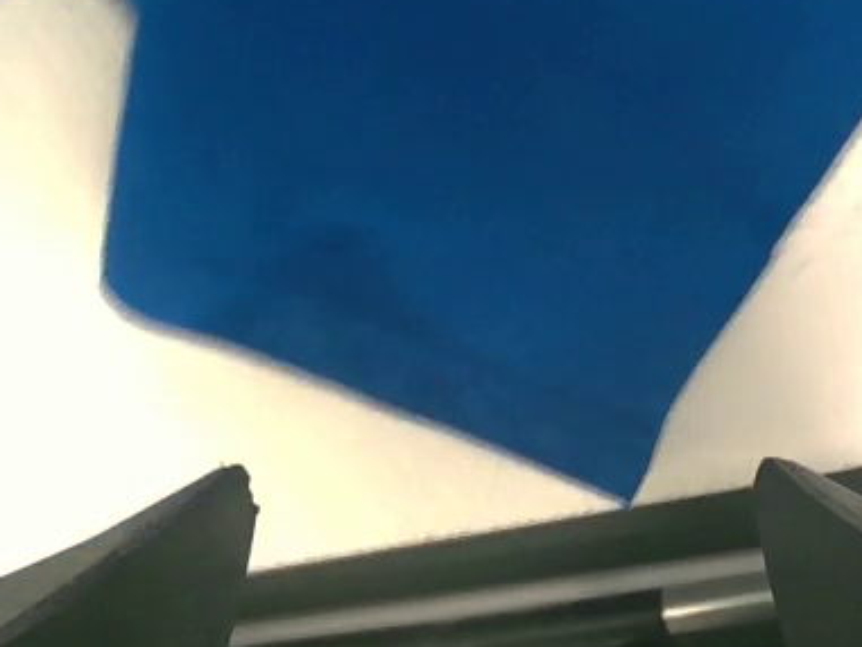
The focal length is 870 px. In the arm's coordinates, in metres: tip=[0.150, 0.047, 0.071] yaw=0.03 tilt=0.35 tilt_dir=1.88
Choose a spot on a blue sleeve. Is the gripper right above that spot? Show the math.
Blue sleeve: at (464, 96)
Spot straight below the gripper: (536, 305)
Error right in the picture ~ -0.015 m
Error up in the picture ~ 0.046 m
Picture right, in the arm's axes = (cos(yaw), sin(yaw)) = (cos(0.03), sin(0.03)) = (1.000, 0.030)
Picture up, in the arm's axes = (-sin(yaw), cos(yaw)) = (-0.030, 1.000)
Move = error right * picture right + error up * picture up = -0.015 * (1.000, 0.030) + 0.046 * (-0.030, 1.000) = (-0.016, 0.046) m
Goal = tip + move = (0.150, 0.047) + (-0.016, 0.046) = (0.134, 0.093) m
Length of the move = sqrt((-0.016)**2 + 0.046**2) = 0.049 m
Lined up (within 0.02 m)? 0.049 >= 0.02, so no
